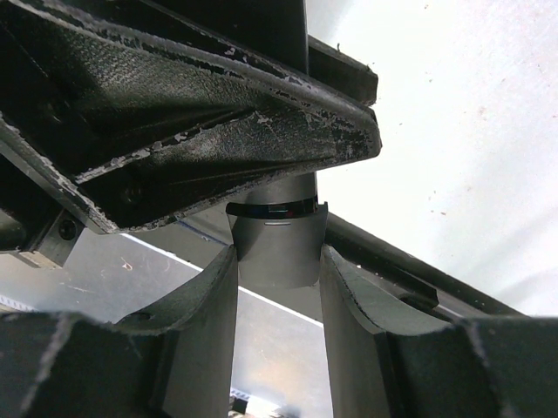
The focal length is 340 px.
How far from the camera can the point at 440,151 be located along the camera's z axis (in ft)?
0.80

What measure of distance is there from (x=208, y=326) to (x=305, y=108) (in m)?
0.06

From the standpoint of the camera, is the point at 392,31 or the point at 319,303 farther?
the point at 319,303

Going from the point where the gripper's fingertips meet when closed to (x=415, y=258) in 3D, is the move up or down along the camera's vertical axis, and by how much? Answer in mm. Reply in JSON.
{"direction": "down", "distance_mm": 28}

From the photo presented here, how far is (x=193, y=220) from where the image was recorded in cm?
34.3

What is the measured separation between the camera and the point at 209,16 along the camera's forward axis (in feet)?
0.26

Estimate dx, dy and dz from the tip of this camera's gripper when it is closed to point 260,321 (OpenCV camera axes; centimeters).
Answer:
(-2.9, 13.2, 30.8)

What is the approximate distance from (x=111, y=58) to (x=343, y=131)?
0.184ft

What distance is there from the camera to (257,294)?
16.11 inches

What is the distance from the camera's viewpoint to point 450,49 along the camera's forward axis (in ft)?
0.65

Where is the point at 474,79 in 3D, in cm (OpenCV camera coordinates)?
(11.7, -8.0, 20.5)

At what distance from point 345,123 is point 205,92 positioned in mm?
35

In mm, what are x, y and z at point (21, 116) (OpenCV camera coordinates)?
(-57, -21, 74)

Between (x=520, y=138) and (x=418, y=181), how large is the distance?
2.78 inches

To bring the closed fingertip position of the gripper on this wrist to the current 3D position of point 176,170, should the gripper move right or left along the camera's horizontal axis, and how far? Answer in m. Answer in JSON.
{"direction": "left", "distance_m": 0.029}

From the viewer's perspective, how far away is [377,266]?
34.1 cm

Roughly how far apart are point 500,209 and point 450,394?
0.27 metres

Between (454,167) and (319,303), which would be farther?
(319,303)

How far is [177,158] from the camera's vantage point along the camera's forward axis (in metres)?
0.10

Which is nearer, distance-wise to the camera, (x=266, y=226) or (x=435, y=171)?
(x=266, y=226)

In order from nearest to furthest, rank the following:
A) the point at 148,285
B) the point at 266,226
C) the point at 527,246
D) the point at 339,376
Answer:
the point at 339,376 → the point at 266,226 → the point at 527,246 → the point at 148,285

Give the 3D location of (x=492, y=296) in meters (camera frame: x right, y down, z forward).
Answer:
(0.209, 0.085, 0.336)

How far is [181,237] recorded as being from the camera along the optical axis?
0.36 m

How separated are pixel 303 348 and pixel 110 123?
46.1 centimetres

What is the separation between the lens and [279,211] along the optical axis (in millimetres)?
132

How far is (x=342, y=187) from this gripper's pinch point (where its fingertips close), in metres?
0.15

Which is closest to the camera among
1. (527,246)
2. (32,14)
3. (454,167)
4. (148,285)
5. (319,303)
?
(32,14)
